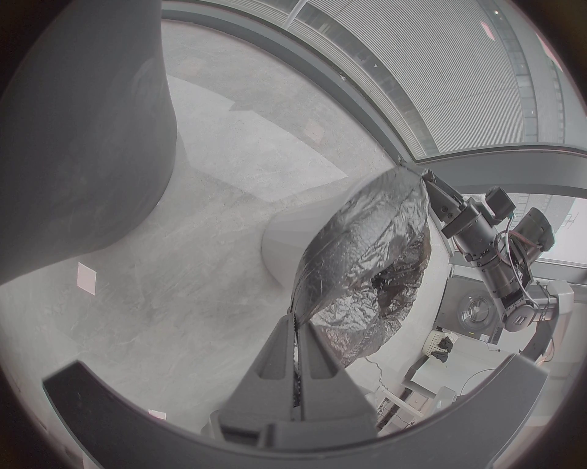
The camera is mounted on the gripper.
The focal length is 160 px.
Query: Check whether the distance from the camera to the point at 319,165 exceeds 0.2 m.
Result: yes
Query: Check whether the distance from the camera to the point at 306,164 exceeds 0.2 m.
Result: yes
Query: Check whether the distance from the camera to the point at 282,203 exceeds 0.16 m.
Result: yes
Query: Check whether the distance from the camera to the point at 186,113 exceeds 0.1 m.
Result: yes
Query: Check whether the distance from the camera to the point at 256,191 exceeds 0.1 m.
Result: yes
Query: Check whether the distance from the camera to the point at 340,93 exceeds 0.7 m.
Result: no
